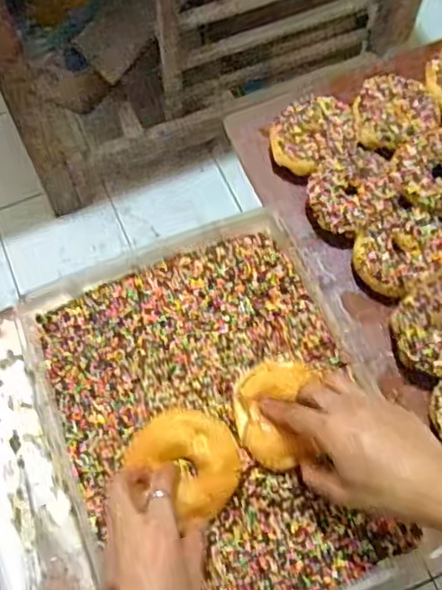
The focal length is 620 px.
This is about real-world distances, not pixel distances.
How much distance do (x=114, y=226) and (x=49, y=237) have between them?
7.02 inches

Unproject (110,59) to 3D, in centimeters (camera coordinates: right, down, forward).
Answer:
(-24.7, -52.3, 138.1)

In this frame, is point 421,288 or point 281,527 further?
point 421,288

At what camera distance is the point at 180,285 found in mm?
623

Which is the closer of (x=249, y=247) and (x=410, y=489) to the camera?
(x=410, y=489)

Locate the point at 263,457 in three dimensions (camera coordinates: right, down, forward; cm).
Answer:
(3.6, 14.0, 53.7)

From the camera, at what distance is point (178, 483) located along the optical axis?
1.717 feet

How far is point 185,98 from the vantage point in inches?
61.90

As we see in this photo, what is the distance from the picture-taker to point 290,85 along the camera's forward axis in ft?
5.29

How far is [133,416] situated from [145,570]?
0.18m

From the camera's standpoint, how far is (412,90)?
2.412 ft

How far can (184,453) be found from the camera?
1.741ft

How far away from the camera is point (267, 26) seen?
1518mm

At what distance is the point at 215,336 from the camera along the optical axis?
1.984ft

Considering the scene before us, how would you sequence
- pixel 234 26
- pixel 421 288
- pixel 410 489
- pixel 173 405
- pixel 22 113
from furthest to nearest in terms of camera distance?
pixel 234 26
pixel 22 113
pixel 421 288
pixel 173 405
pixel 410 489

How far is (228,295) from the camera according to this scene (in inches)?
24.85

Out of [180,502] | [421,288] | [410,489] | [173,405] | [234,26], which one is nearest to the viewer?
[410,489]

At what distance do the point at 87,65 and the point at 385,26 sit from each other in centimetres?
74.9

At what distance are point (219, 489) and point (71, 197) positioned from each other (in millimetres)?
1228

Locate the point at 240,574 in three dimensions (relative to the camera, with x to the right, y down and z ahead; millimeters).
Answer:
(16, 235, 522)

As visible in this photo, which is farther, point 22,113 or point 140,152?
point 140,152

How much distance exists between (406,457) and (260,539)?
6.11 inches

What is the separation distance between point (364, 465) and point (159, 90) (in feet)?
4.13
